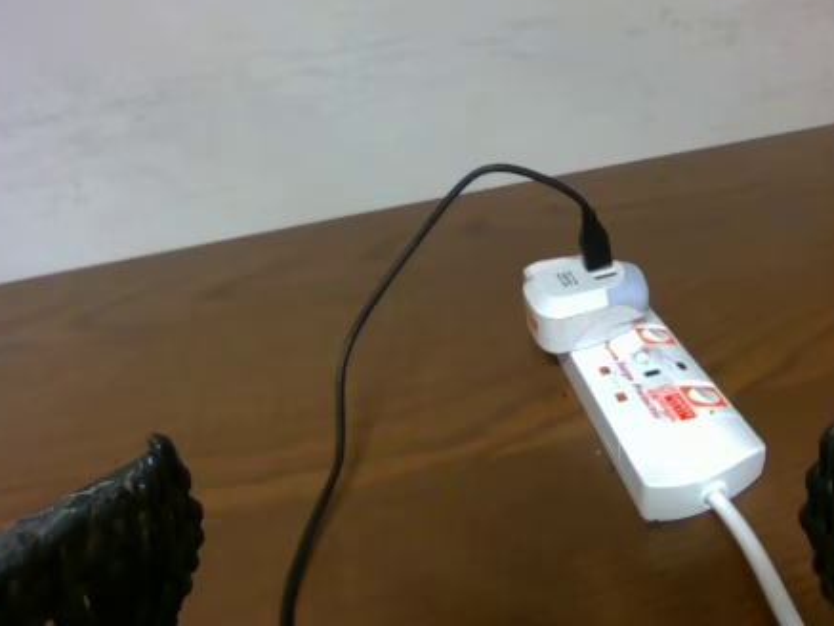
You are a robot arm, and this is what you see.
If the end effector travels 30 cm straight along where it's pointed, does it stop short of the white plug block seen at [684, 447]?
no

I need to center on the white plug block seen at [684, 447]. Shift left or right?
right

